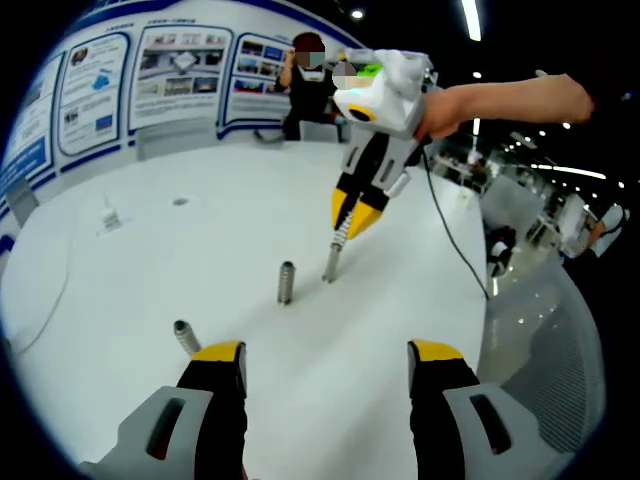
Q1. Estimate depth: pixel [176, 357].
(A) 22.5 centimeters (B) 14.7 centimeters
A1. B

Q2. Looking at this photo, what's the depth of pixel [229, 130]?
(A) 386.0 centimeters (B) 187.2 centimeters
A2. B

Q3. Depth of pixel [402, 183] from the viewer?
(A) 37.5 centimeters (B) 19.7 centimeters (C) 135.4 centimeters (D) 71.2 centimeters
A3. B

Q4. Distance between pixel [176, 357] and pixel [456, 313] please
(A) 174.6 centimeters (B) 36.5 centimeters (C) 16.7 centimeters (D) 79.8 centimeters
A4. B

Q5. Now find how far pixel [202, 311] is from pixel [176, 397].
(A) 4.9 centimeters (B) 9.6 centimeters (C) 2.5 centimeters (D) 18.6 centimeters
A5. D

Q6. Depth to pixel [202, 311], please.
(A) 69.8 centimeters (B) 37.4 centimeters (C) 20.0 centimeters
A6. C

